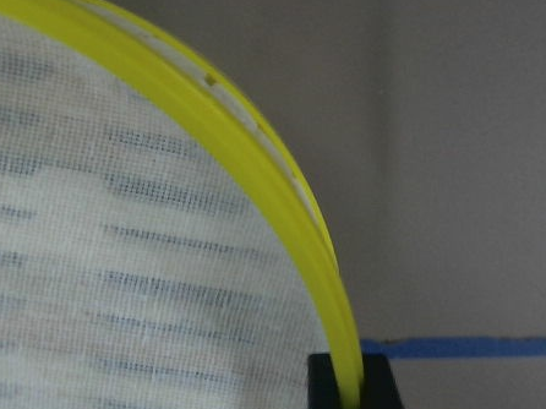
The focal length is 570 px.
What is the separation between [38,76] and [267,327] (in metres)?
0.092

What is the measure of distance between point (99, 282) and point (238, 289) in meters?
0.041

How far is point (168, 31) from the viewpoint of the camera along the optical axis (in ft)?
0.721

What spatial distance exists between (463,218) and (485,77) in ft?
0.187

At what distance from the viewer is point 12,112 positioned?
6.07 inches

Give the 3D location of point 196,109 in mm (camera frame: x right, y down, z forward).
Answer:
(-16, -19, 116)

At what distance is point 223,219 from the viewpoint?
6.20 inches

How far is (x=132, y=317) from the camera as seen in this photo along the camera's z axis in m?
0.172

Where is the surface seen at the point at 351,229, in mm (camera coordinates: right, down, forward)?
(33, 10, 232)

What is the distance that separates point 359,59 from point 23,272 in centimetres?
13.8

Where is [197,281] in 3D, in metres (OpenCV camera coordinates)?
(-0.022, 0.022, 0.166)

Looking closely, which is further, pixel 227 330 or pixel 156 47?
pixel 227 330

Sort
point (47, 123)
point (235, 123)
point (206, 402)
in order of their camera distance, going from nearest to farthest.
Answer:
point (235, 123) → point (47, 123) → point (206, 402)

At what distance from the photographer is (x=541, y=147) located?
217 mm

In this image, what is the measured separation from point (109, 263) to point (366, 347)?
0.125 metres

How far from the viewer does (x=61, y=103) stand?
152 mm

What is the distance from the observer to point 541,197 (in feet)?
0.729

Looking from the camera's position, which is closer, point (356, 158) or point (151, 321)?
point (151, 321)

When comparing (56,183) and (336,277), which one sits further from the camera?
(56,183)

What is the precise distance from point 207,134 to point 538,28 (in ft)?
0.506

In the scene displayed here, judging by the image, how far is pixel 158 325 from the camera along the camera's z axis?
0.563 feet

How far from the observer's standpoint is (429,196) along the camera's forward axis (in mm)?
226

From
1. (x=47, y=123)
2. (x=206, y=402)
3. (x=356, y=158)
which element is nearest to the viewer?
(x=47, y=123)
